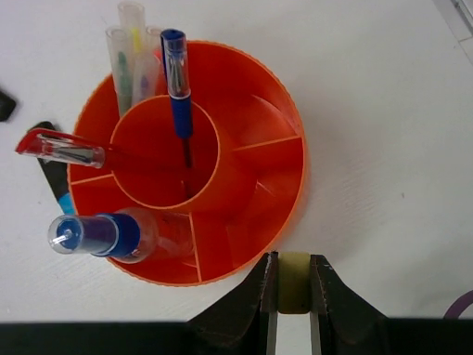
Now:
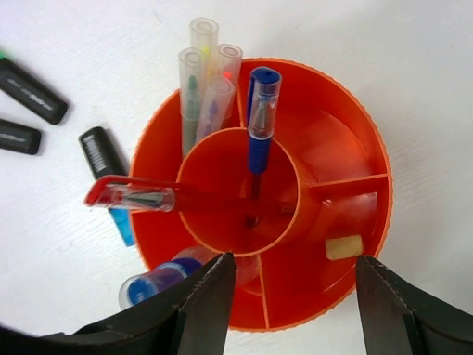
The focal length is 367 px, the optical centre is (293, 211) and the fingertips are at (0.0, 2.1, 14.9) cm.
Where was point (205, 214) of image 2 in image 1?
[137, 175]
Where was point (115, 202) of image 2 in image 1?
[46, 152]
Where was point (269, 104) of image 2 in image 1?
[179, 61]
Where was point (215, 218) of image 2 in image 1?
[148, 183]
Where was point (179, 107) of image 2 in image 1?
[113, 84]
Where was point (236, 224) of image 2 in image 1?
[169, 187]
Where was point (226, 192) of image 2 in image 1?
[159, 159]
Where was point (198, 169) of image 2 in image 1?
[132, 136]
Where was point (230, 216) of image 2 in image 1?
[162, 180]
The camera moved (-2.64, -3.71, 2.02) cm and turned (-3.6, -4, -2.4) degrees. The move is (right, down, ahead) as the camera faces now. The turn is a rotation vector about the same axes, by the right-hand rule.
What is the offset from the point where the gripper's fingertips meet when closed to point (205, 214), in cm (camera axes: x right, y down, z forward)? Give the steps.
Match in image 1: (137, 175)
Lens distortion: small
Without the rotation = (137, 175) rotated by (3.6, 4, 2.4) degrees = (167, 147)
Disparity in y = 147 − 214 = -67 px
Pixels from centre = 147 − 211 = -64 px
Depth = (focal length × move down − pixels from centre × move ahead) ÷ disparity = (367 × (-3.71) − (-64) × 2.02) ÷ (-67) = (-1361.57 − (-129.28)) ÷ (-67) = -1232.29 ÷ (-67) = 18.4 cm
Right of the camera = (x − centre x) × depth ÷ focal length = (205 − 293) × 18.4 ÷ 367 = -4.4 cm
Down from the camera = (y − centre y) × depth ÷ focal length = (214 − 211) × 18.4 ÷ 367 = 0.2 cm
Offset = (right, down, depth) − fingertips = (-4.4, 0.2, 18.4) − (0.0, 2.1, 14.9) = (-4.4, -1.9, 3.5) cm
Between the fingers? no
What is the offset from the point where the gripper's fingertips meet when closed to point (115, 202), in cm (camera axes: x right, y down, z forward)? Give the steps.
Match in image 1: (46, 152)
Lens distortion: small
Without the rotation = (46, 152) rotated by (3.6, 4, 2.4) degrees = (82, 122)
Disparity in y = 122 − 202 = -80 px
Pixels from centre = 122 − 211 = -89 px
Depth = (focal length × move down − pixels from centre × move ahead) ÷ disparity = (367 × (-3.71) − (-89) × 2.02) ÷ (-80) = (-1361.57 − (-179.78)) ÷ (-80) = -1181.79 ÷ (-80) = 14.8 cm
Right of the camera = (x − centre x) × depth ÷ focal length = (115 − 293) × 14.8 ÷ 367 = -7.2 cm
Down from the camera = (y − centre y) × depth ÷ focal length = (202 − 211) × 14.8 ÷ 367 = -0.4 cm
Offset = (right, down, depth) − fingertips = (-7.2, -0.4, 14.8) − (0.0, 2.1, 14.9) = (-7.2, -2.5, -0.1) cm
Between the fingers? no
